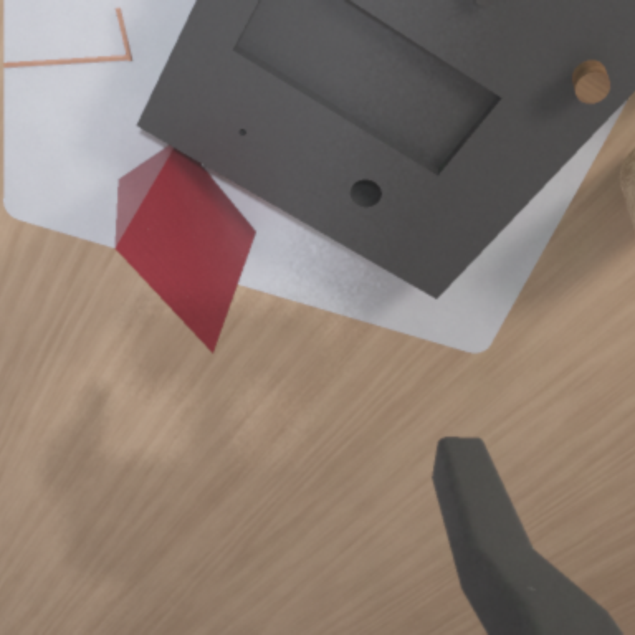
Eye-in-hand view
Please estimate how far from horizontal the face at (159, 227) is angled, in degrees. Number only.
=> 90
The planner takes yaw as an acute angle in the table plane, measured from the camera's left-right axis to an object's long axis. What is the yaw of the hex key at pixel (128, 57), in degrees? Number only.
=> 5
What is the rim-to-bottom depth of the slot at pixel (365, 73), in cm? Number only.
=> 0.9
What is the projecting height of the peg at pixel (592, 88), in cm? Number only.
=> 1.5
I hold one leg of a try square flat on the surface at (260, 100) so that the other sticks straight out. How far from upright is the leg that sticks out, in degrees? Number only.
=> 0
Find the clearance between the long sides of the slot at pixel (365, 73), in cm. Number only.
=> 5.4
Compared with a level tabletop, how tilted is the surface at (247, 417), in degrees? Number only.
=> 0
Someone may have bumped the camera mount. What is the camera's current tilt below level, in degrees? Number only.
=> 50
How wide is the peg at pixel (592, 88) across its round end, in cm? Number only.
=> 1.6
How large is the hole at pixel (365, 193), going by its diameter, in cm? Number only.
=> 1.8
